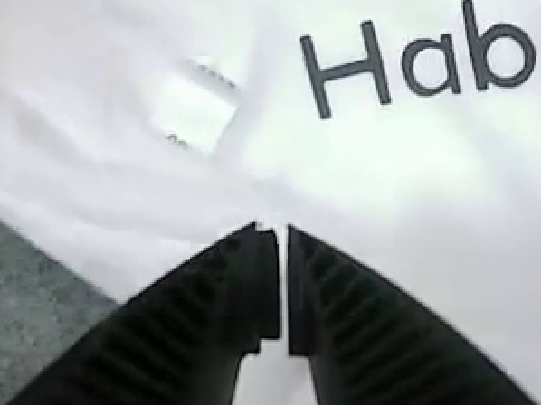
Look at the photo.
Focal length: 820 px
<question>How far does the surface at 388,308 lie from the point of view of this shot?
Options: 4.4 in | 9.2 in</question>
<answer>4.4 in</answer>
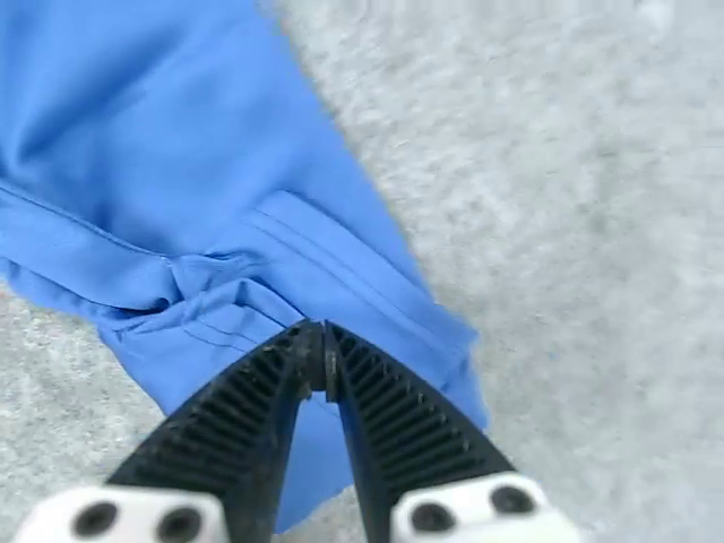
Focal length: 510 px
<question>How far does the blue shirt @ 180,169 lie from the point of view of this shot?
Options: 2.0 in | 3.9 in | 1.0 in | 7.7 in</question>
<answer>7.7 in</answer>
